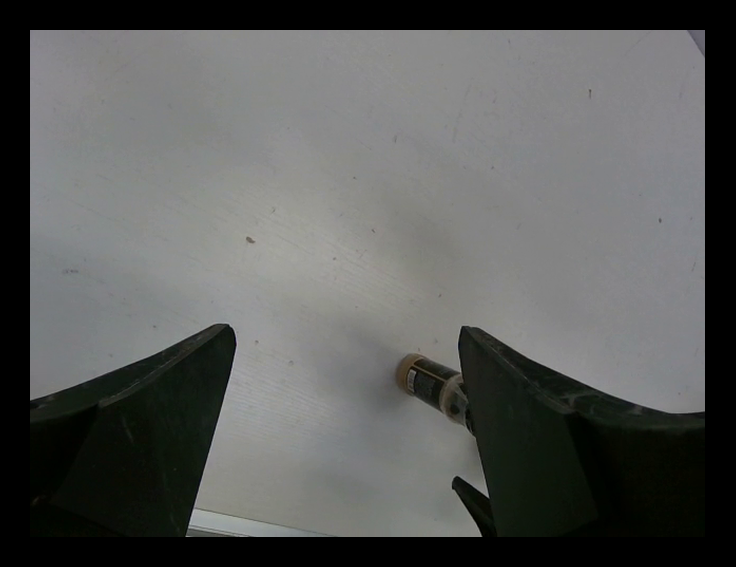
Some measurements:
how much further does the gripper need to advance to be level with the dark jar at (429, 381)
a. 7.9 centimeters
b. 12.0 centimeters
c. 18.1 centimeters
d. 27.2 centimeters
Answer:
a.
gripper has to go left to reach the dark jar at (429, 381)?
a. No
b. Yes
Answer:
a.
